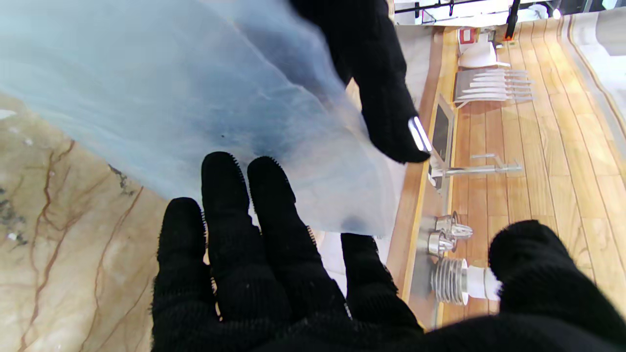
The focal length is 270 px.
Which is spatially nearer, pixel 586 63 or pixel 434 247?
pixel 434 247

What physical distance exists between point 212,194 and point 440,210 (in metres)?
0.450

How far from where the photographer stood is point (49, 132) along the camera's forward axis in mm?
140

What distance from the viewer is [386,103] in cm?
9.6

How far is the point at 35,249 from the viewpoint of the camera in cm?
14.0

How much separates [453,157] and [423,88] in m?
0.309

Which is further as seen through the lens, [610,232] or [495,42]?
[495,42]

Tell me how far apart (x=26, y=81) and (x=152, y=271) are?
0.464ft

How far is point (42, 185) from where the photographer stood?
14.0 cm

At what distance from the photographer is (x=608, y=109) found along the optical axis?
45.5 centimetres

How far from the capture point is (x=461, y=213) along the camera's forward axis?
0.444m

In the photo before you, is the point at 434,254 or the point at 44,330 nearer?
the point at 44,330

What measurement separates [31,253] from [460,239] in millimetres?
474

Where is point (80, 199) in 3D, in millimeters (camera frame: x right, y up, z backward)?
(-137, -14, -156)

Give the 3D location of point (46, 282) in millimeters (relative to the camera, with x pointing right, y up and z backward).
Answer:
(-148, -60, -146)

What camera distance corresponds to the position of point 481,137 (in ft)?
1.761

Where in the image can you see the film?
(171,98)

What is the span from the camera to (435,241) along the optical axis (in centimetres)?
43.0
